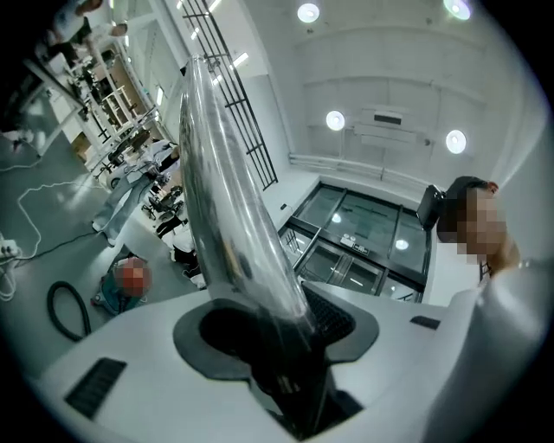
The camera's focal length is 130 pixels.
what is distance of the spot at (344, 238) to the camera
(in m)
2.8 meters
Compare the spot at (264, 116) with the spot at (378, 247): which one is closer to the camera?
The spot at (378, 247)
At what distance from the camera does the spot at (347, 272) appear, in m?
2.5 meters
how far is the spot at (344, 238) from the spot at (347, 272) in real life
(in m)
0.8 meters
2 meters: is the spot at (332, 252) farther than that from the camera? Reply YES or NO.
YES
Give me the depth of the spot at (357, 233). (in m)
3.0 meters
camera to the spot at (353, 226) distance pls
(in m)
3.2 meters
